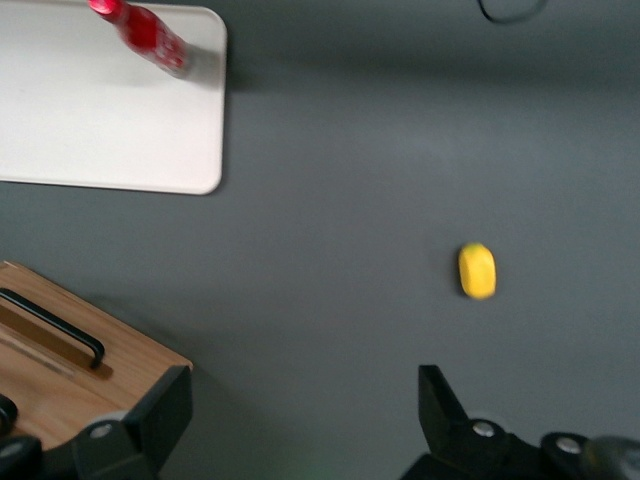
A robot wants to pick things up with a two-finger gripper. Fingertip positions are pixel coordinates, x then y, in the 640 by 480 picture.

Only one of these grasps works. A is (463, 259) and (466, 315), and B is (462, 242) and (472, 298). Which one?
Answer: B

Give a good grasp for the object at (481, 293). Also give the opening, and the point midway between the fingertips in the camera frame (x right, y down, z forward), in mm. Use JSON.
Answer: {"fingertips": [[449, 276], [497, 267]], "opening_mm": 75, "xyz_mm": [228, 49, 591]}

